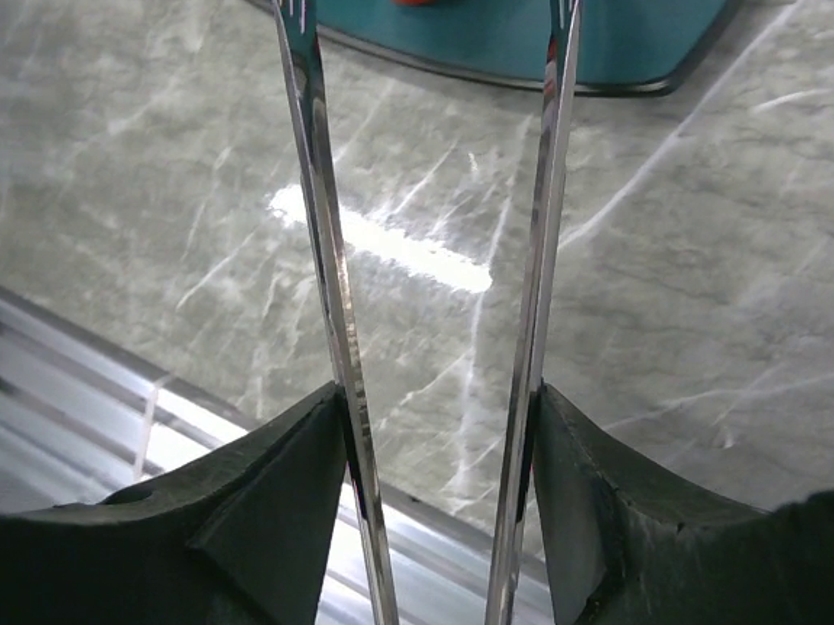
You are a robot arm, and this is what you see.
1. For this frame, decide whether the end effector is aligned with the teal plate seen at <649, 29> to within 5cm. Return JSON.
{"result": false}
